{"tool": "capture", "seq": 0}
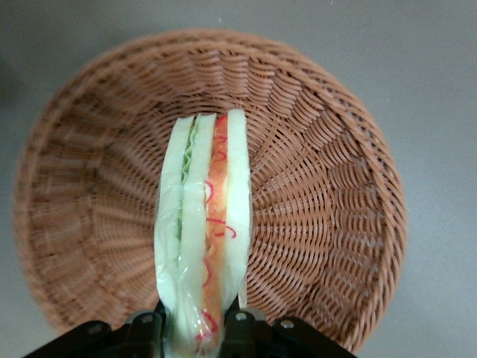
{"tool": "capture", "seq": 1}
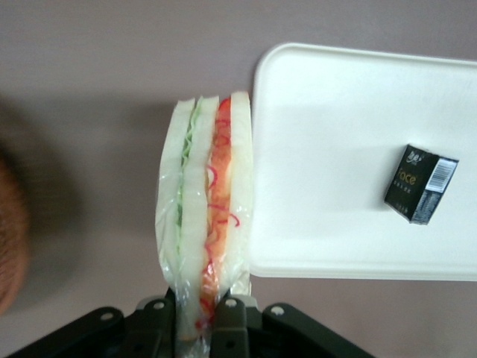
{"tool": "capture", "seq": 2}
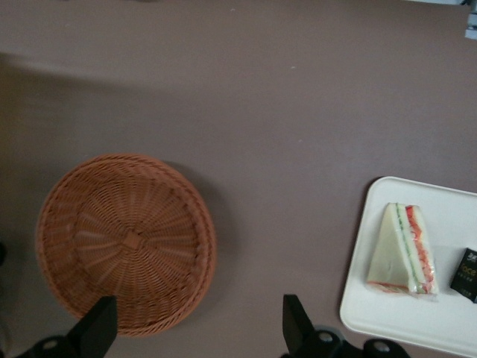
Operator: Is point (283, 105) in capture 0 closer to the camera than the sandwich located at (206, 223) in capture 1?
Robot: No.
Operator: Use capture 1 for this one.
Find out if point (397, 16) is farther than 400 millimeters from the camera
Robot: No.
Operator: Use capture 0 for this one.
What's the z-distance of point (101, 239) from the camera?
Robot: 253 millimeters.
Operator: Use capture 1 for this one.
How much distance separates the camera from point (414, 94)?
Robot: 313 millimeters.
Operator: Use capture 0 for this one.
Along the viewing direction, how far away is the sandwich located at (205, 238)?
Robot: 132 millimeters.
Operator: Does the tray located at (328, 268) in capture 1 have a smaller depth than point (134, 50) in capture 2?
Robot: Yes.
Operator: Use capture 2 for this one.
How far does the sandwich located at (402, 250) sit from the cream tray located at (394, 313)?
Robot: 115 millimeters.
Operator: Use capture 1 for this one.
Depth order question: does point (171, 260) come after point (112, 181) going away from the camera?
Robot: No.
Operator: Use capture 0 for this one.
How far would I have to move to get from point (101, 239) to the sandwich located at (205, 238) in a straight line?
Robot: 163 millimeters.
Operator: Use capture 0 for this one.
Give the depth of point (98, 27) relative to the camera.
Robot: 249 millimeters.
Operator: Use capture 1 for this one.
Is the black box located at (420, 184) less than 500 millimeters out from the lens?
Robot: Yes.
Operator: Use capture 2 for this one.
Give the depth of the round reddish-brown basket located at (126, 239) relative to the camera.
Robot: 497 millimeters.
